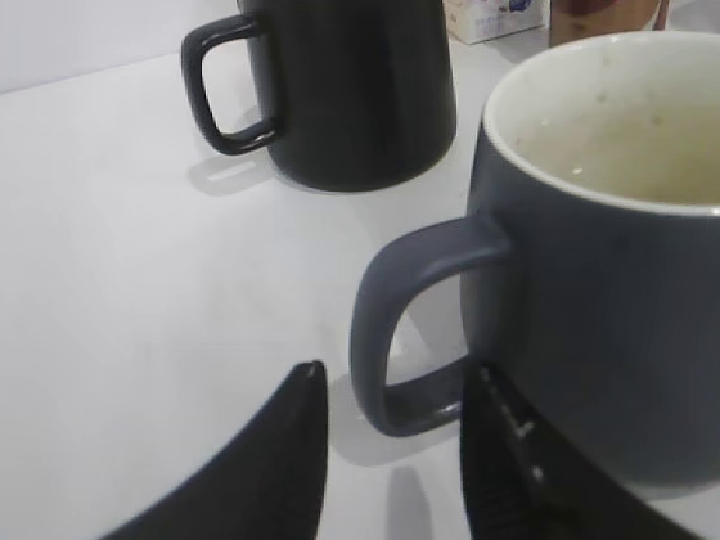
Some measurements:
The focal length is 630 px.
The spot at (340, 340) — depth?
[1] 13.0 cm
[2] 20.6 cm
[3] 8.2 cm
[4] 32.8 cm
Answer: 2
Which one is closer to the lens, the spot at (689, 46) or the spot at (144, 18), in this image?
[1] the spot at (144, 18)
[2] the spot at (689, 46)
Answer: 2
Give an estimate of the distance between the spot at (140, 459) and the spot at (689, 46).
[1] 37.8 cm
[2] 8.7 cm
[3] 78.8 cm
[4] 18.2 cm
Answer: 4
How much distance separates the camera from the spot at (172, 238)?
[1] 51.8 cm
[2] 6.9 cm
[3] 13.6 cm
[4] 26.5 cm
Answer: 4
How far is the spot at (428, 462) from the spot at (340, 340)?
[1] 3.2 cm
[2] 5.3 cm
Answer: 2
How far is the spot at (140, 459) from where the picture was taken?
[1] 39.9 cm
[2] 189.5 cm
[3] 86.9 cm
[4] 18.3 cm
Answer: 4
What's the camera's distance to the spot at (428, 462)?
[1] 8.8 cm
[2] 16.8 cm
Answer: 2
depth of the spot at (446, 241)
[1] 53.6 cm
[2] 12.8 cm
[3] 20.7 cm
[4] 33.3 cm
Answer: 2
